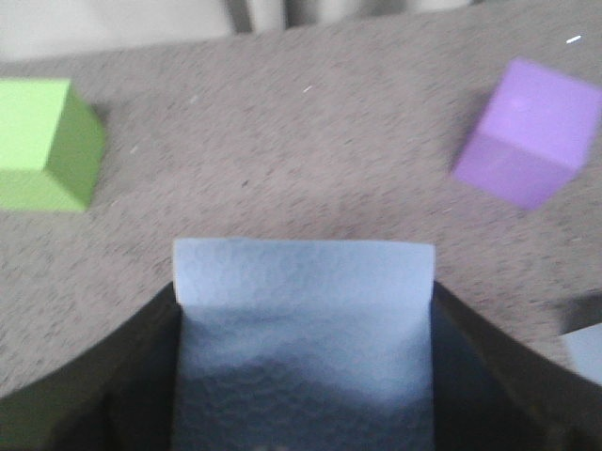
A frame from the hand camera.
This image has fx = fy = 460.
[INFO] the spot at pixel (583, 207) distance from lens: 31.6 cm.
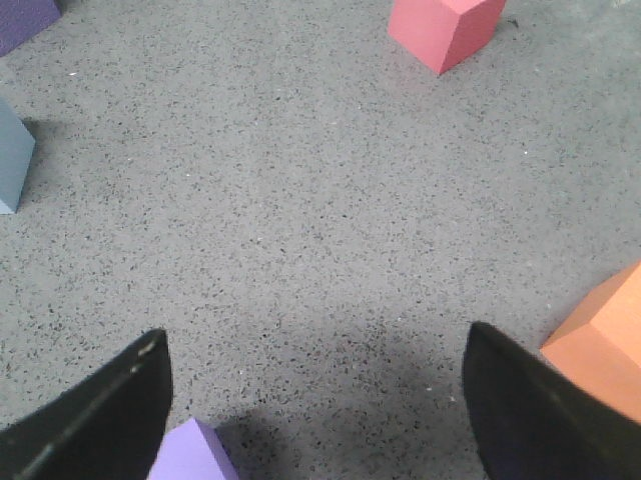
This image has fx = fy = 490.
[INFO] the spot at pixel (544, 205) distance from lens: 35.1 cm.
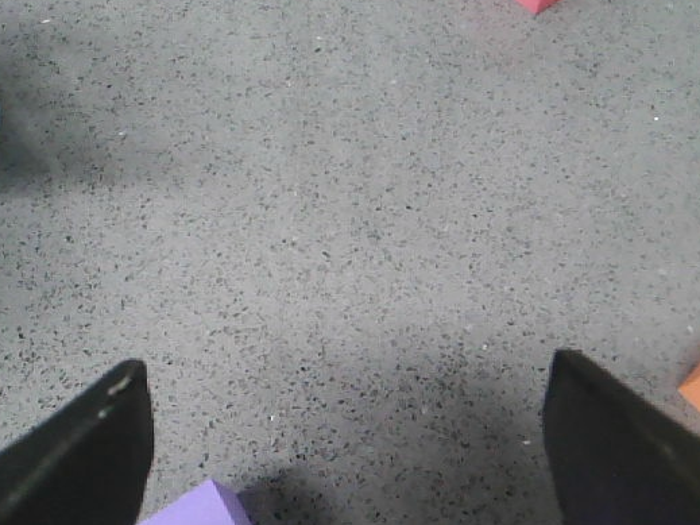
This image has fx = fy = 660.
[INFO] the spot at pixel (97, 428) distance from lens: 9.3 cm.
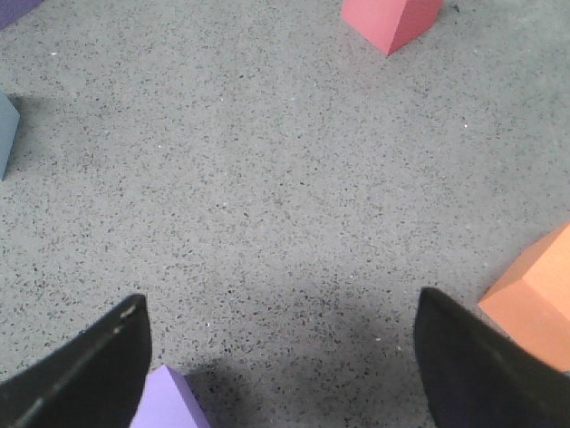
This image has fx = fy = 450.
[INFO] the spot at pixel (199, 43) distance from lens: 39.3 cm.
